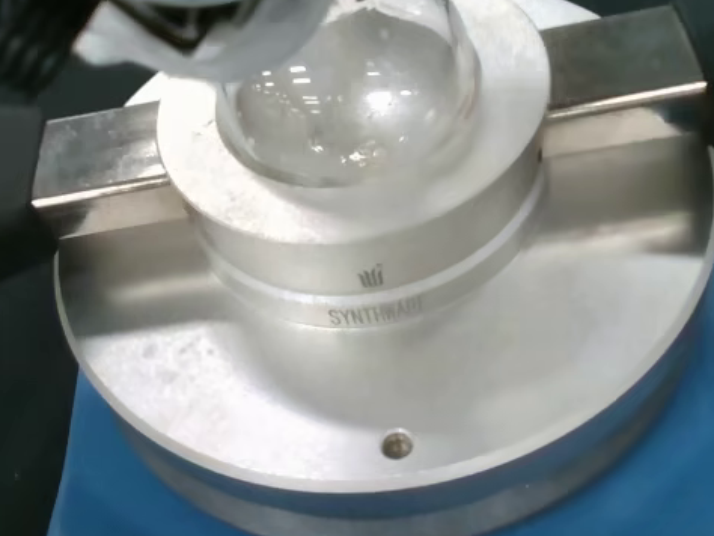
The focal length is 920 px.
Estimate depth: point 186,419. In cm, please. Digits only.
17.5
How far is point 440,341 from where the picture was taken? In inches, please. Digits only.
7.0
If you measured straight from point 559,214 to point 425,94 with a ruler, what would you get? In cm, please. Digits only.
4.2
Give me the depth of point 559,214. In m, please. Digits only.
0.189
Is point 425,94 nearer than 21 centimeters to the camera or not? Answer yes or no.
yes
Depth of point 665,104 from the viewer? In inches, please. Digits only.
7.0
